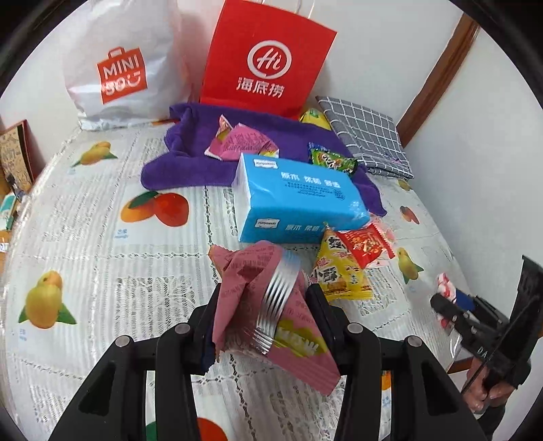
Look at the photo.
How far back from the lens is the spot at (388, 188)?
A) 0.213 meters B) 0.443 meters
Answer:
B
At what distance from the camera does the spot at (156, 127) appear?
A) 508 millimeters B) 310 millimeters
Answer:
B
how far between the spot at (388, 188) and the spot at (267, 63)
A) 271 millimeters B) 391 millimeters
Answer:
B
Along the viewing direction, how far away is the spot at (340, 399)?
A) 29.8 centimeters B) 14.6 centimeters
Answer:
B
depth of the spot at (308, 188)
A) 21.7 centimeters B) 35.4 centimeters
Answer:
A
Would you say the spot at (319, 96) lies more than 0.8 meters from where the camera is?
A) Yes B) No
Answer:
B
